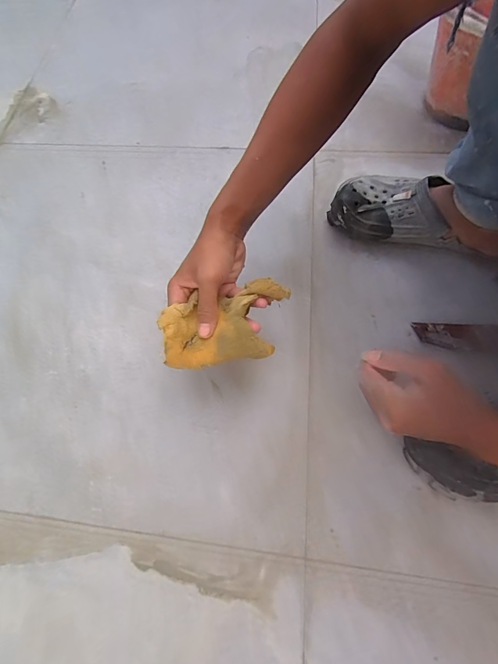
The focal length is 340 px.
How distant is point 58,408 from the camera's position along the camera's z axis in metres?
0.427

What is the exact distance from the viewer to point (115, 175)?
0.582m

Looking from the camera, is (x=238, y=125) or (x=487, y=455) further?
(x=238, y=125)

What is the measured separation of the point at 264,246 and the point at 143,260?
188 millimetres

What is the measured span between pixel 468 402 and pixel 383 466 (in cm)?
12.4

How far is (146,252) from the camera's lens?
517 mm

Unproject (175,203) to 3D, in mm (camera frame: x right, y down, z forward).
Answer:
(-124, -212, 552)

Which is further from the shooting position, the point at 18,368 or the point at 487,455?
the point at 18,368

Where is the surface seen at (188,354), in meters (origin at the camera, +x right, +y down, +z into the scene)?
(-0.065, 0.022, 0.355)

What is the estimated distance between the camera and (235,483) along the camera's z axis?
1.312 feet

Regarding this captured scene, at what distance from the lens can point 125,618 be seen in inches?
13.82

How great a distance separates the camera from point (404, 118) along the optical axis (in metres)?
0.624

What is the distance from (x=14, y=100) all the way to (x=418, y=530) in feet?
3.172

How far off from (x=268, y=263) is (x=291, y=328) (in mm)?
111

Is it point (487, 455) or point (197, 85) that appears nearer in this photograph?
point (487, 455)

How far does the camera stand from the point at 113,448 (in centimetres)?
41.1

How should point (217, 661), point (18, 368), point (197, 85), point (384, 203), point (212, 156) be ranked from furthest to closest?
point (197, 85) > point (212, 156) > point (384, 203) > point (18, 368) > point (217, 661)

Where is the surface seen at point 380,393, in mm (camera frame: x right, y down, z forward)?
(131, 61, 360)

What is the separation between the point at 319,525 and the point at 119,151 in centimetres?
65.6

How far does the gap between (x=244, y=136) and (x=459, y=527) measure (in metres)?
0.646

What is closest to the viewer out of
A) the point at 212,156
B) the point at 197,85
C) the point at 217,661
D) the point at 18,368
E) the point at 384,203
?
the point at 217,661

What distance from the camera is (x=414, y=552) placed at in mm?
379

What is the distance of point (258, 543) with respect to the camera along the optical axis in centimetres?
37.9
